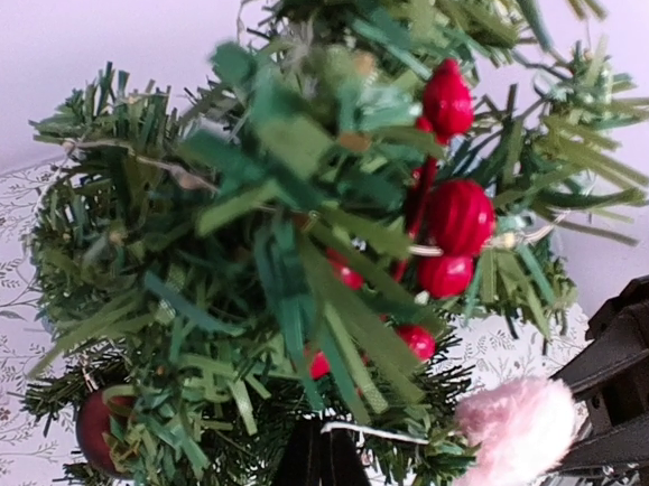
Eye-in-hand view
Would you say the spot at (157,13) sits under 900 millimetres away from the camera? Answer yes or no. Yes
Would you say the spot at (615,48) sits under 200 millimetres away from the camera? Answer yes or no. No
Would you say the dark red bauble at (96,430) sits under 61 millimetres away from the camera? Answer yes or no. No
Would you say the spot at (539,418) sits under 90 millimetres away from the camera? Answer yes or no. No
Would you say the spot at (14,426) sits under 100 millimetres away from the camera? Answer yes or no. No
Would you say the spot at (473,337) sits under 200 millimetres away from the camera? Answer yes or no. No
